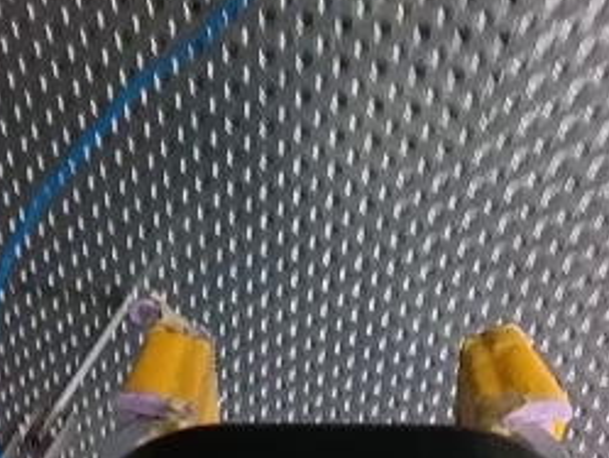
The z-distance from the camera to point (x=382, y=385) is 50.1 cm.
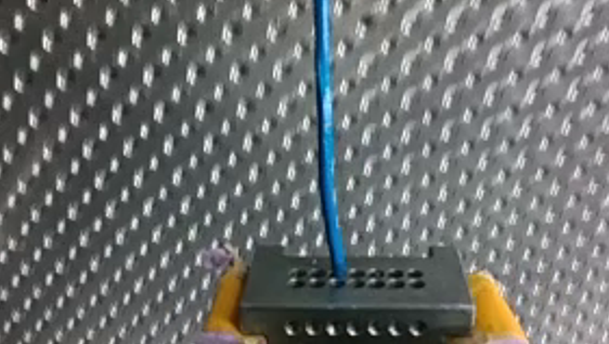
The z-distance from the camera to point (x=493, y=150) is 33.1 cm.
